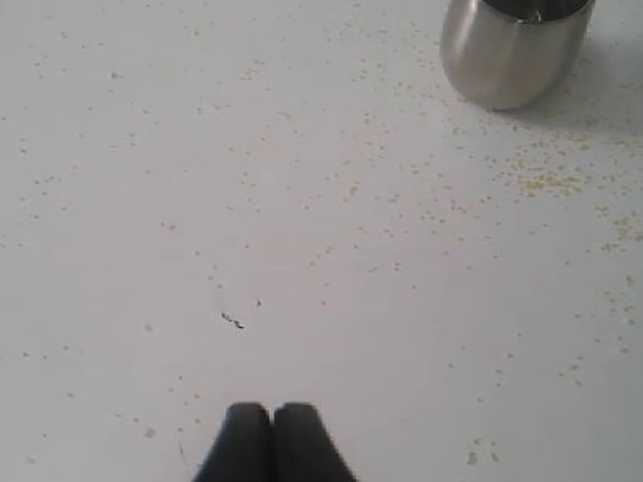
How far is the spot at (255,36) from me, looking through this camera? About 49.6 cm.
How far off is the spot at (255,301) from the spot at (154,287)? About 5.3 cm.
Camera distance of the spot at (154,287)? About 40.3 cm.
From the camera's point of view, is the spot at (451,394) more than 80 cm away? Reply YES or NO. NO.
